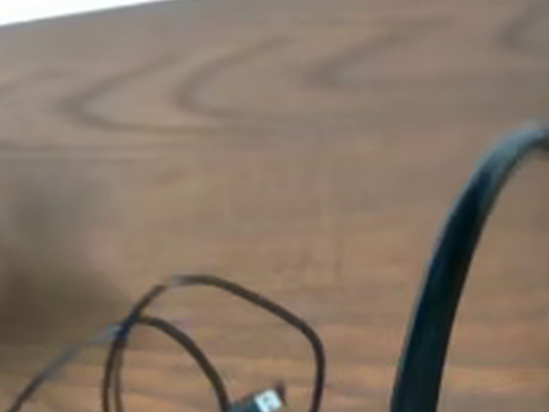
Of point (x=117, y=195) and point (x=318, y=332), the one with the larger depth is point (x=117, y=195).
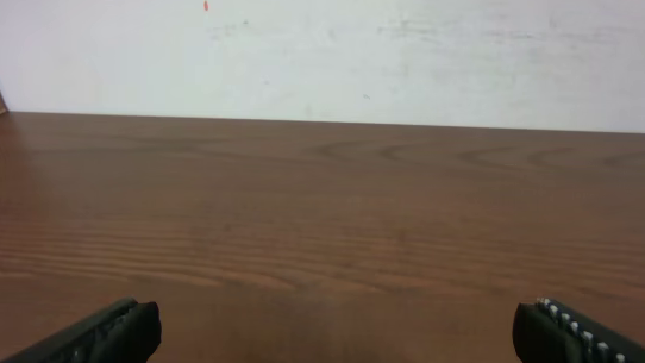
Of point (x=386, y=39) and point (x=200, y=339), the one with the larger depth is point (x=386, y=39).
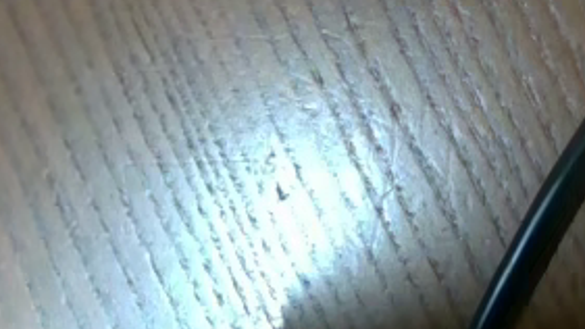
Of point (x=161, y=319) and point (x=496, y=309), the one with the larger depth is point (x=161, y=319).
